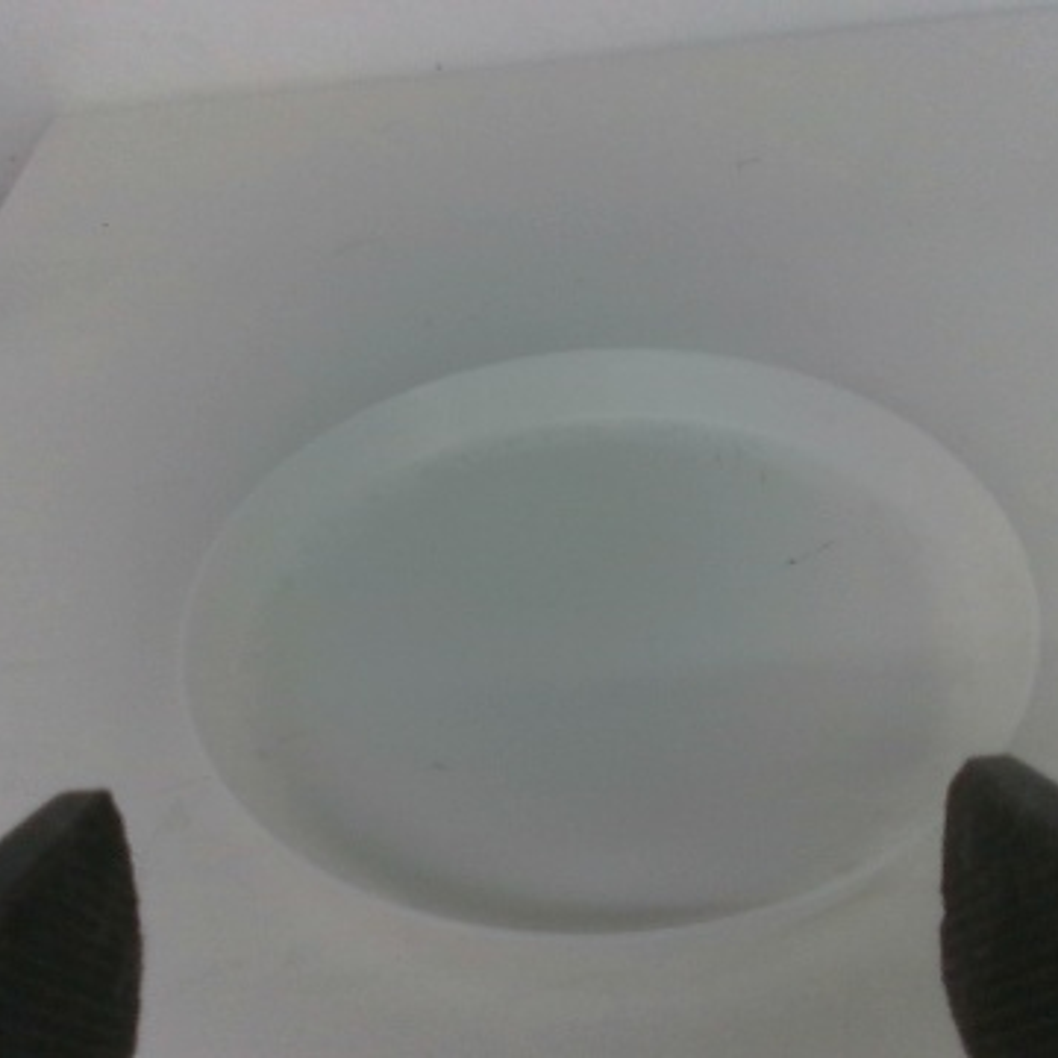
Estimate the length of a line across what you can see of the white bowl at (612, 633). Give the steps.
Actual size: about 18.5 cm
Edges: (189, 640), (1035, 640)
Size in pixels = 1035 - 189 = 846 px
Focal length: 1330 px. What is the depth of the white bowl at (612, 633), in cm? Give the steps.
Depth = focal length * actual size / size in pixels = 1330 * 18.5 / 846 = 29.1 cm
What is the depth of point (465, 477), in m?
0.363
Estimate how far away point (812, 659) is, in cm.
29.5
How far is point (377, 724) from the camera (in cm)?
29.3
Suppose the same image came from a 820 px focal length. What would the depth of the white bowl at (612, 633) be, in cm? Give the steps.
Depth = focal length * actual size / size in pixels = 820 * 18.5 / 846 = 17.9 cm
